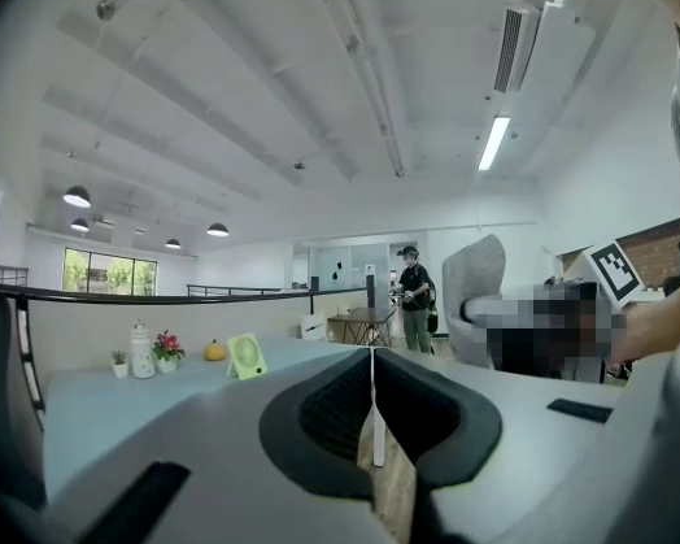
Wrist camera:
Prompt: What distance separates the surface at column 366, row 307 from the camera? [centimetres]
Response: approximately 337 cm

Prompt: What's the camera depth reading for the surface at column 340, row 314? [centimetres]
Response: approximately 226 cm

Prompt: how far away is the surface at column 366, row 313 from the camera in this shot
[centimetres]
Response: approximately 241 cm

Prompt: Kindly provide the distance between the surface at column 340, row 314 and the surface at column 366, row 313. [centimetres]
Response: approximately 35 cm

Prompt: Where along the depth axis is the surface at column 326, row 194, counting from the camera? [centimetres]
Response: approximately 452 cm

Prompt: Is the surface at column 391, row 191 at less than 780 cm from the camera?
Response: yes

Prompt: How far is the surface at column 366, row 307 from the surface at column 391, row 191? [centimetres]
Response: approximately 248 cm

